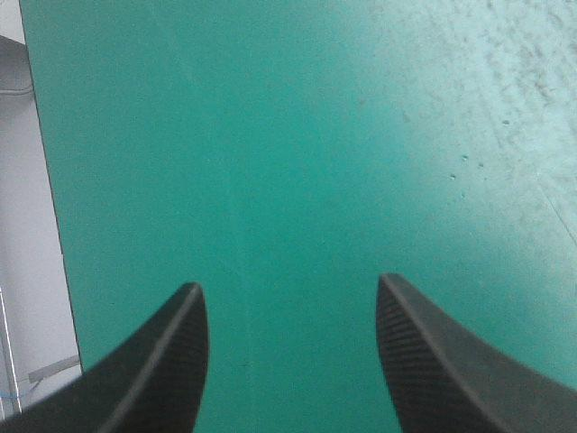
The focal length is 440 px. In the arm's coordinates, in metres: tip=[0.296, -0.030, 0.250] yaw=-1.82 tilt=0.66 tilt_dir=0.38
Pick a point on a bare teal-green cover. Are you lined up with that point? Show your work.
Bare teal-green cover: at (271, 135)
Going straight down, the gripper lands at: (405, 281)
Gap right in the picture ≈ -0.088 m
Gap up in the picture ≈ 0.108 m
Picture right, in the arm's axes = (cos(yaw), sin(yaw)) = (cos(-1.82), sin(-1.82)) = (-0.247, -0.969)
Picture up, in the arm's axes = (-sin(yaw), cos(yaw)) = (0.969, -0.247)
Move = gap right · picture right + gap up · picture up = -0.088 · (-0.247, -0.969) + 0.108 · (0.969, -0.247) = (0.126, 0.059) m
Goal = tip + move = (0.296, -0.030) + (0.126, 0.059) = (0.422, 0.029) m
Distance to move = √(0.126² + 0.059²) = 0.139 m
Lined up (within 0.02 m)? 0.139 ≥ 0.02, so no
